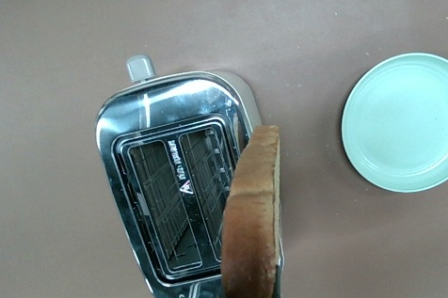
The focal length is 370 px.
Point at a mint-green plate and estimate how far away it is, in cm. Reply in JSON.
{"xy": [411, 120], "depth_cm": 52.9}
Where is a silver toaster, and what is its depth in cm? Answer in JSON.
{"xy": [159, 190], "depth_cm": 36.4}
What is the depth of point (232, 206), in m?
0.13
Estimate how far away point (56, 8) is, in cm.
49.5
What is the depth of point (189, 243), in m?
0.38
